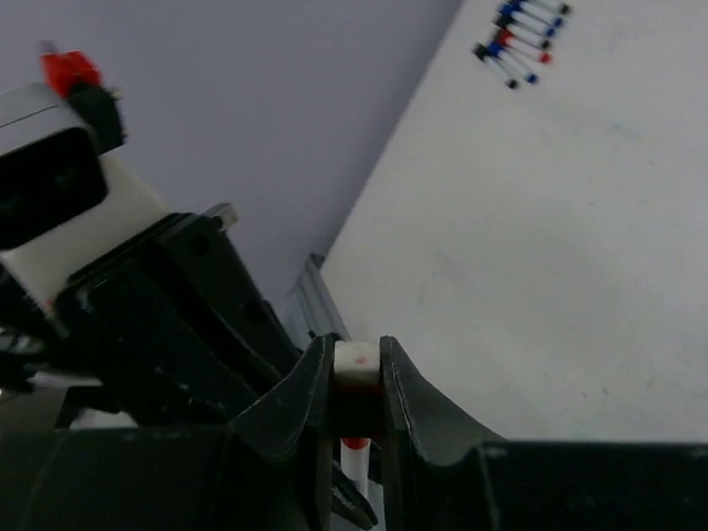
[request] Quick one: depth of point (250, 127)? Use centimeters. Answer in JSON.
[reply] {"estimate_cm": 68}
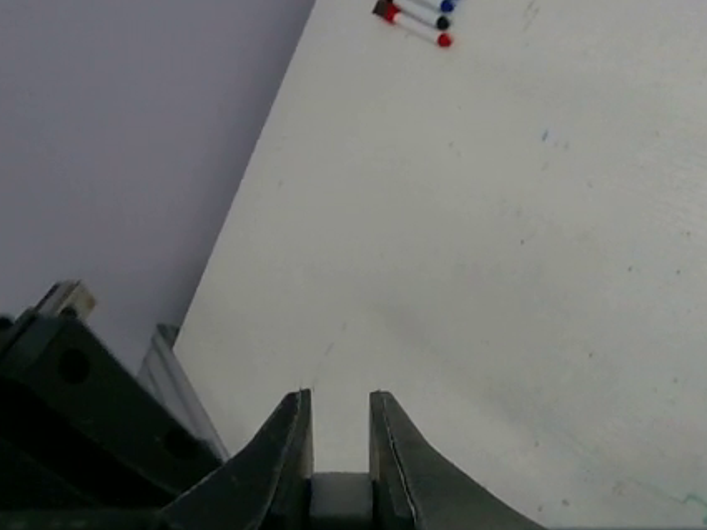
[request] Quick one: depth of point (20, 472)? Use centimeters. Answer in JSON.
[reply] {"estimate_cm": 13}
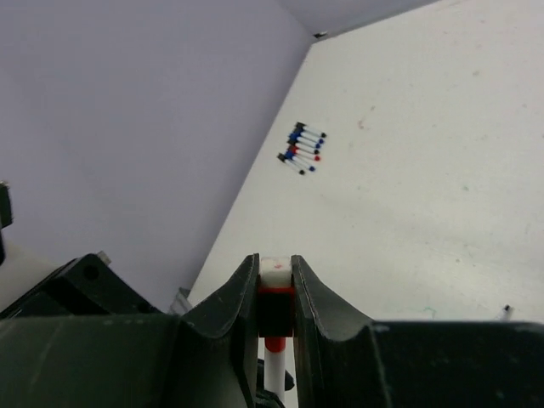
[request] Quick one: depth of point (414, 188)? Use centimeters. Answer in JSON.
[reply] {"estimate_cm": 44}
